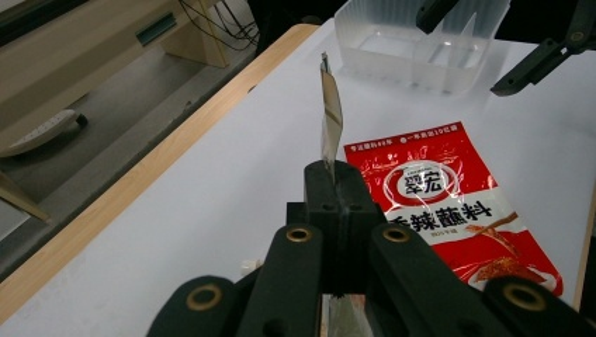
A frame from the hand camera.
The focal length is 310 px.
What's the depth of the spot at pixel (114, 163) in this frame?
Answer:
around 142.9cm
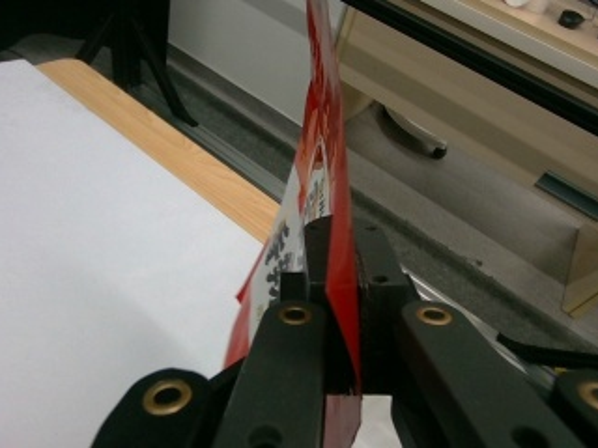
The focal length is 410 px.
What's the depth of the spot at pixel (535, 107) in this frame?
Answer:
around 115.1cm
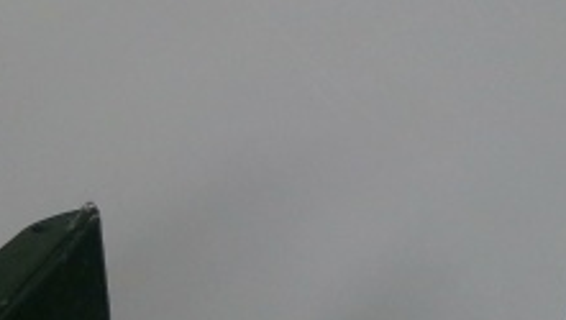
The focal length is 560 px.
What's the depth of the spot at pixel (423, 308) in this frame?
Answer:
around 16.2cm
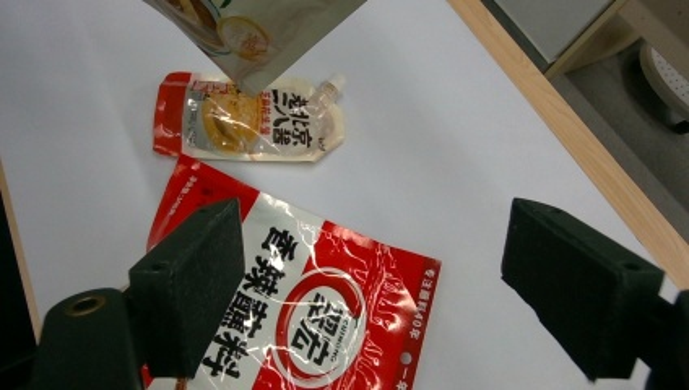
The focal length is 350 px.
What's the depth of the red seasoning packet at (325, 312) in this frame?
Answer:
around 26.1cm
